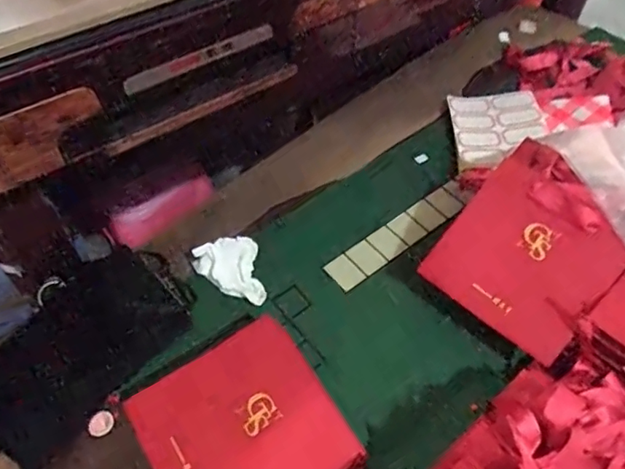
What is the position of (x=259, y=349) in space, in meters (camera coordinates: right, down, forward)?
(-0.044, 0.096, 0.455)

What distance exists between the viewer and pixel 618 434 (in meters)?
0.39

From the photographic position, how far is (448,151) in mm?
687

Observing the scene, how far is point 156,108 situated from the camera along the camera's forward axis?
19.27 inches

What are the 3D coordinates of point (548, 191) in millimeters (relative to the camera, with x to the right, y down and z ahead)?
(214, -39, 496)

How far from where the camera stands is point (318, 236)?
59.5 centimetres

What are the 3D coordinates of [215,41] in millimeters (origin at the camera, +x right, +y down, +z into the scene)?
(-85, -170, 483)

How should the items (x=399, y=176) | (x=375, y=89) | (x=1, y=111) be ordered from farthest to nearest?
(x=375, y=89) → (x=399, y=176) → (x=1, y=111)

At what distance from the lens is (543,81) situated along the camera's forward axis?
2.471 feet

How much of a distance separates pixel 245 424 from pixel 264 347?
6.2 centimetres

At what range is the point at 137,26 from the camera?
434 mm

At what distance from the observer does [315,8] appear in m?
0.52

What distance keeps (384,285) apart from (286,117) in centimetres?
21.8

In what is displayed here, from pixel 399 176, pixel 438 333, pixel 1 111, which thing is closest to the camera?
pixel 1 111

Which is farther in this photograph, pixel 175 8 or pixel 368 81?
pixel 368 81

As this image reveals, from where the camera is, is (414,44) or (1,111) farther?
(414,44)

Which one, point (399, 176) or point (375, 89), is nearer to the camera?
point (399, 176)

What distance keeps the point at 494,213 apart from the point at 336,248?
6.69 inches

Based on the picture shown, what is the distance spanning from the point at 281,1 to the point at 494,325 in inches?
13.75

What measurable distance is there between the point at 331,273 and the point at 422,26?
32.3 cm

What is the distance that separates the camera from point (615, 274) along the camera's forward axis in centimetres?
46.6

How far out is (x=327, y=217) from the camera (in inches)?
24.01

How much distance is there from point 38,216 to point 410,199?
38.8 cm
